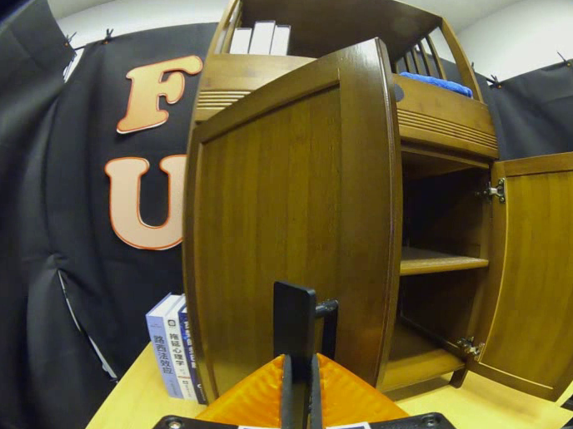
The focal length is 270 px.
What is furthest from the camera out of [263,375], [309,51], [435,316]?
[309,51]

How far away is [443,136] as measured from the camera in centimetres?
38.2

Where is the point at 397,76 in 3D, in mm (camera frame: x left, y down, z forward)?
(-192, -282, 385)

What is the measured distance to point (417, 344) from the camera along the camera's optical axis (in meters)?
0.55

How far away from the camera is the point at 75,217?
650 mm

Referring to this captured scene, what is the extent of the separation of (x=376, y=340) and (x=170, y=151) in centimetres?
74.5

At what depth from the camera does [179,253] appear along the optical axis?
71.8cm

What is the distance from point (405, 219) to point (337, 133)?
0.67 metres

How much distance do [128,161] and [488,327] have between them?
1.02m

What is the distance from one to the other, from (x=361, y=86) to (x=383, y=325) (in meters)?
0.15

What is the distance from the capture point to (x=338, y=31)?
65.7cm

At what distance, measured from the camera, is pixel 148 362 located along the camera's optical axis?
57.0 centimetres

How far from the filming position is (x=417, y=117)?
37.9 centimetres

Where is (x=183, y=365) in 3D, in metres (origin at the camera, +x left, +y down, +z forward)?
(0.217, 0.347, 0.434)

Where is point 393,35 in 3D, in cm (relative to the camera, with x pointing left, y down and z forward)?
(-33.8, -68.2, 63.3)

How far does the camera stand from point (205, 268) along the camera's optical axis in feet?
0.99

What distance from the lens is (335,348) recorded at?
0.14 metres

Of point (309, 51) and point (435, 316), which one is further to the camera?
point (309, 51)

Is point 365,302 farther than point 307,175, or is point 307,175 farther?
point 307,175

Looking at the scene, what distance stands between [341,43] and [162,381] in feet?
4.13

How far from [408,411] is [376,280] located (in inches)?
20.92

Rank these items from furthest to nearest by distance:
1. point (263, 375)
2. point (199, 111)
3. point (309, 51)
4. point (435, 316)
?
point (309, 51) → point (435, 316) → point (199, 111) → point (263, 375)

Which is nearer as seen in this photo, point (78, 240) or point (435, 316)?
point (435, 316)
